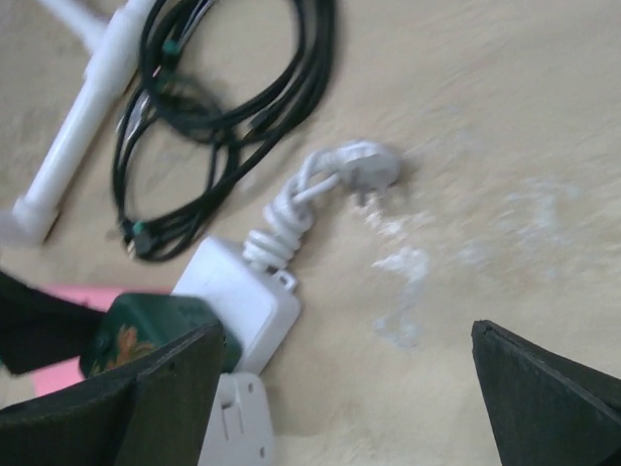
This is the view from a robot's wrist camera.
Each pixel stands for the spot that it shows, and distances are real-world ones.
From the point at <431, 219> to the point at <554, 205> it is 66 mm.
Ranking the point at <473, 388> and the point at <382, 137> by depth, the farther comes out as the point at <382, 137>.
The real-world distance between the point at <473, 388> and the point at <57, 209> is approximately 406 mm.
